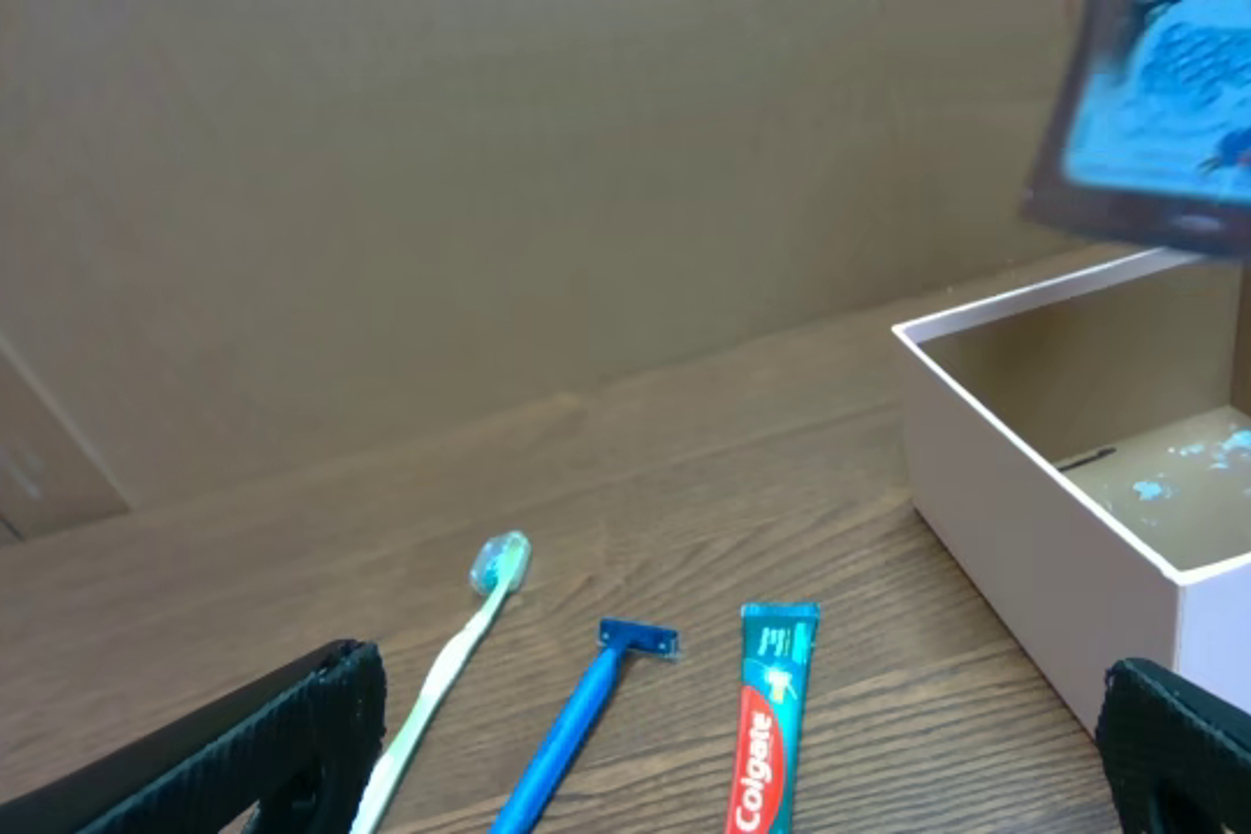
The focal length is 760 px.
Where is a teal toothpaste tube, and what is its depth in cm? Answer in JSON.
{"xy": [779, 626], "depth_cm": 33.1}
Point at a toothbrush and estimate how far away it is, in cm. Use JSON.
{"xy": [496, 571], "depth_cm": 40.9}
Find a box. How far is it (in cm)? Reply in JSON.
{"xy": [1191, 425], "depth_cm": 40.0}
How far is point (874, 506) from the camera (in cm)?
40.4
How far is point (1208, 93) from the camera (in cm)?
19.9
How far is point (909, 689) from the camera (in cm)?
29.8
